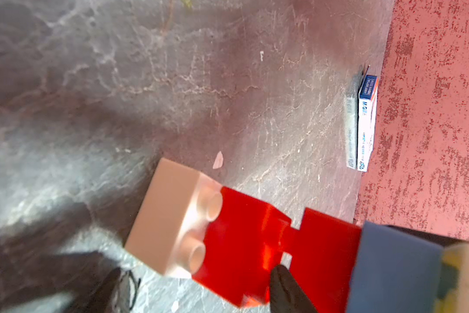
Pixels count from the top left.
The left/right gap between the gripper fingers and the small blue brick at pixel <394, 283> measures 54 mm to the right.
